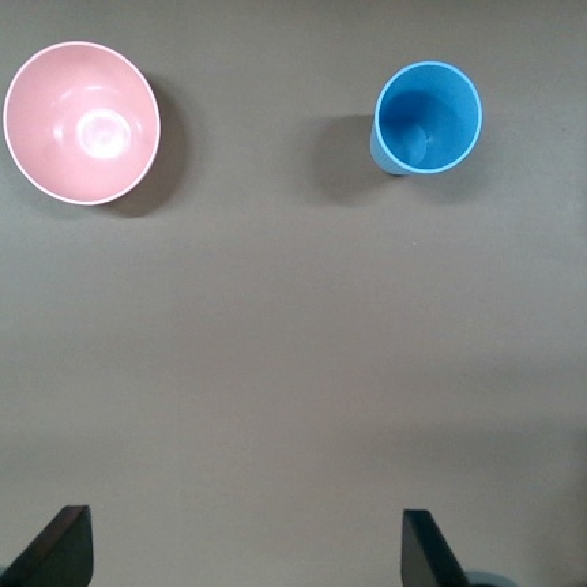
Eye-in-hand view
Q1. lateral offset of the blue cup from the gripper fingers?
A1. Right by 5.5 inches.

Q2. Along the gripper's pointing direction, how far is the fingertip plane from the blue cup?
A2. 12.8 inches.

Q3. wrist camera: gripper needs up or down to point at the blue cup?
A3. Up.

